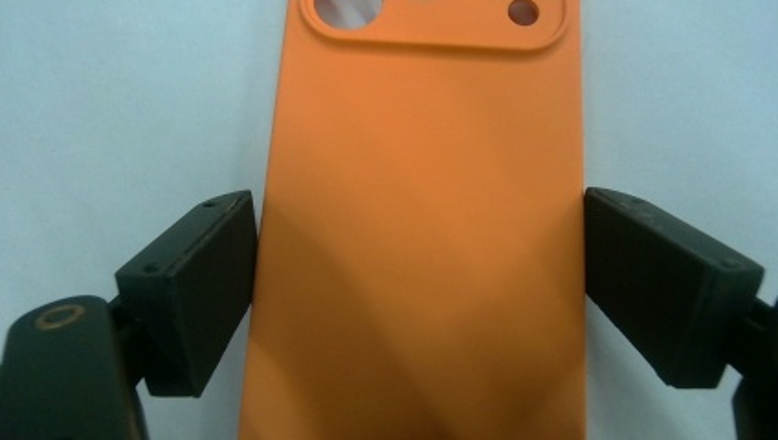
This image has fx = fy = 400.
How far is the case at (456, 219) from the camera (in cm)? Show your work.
Actual span: about 6.7 cm
Endpoints: (263, 219), (582, 219)
Apparent span = 582 - 263 = 319 px
Depth = focal length * actual span / apparent span = 400 * 6.7 / 319 = 8.4 cm
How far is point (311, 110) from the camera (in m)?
0.09
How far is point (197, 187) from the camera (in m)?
0.10
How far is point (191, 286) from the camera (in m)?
0.06
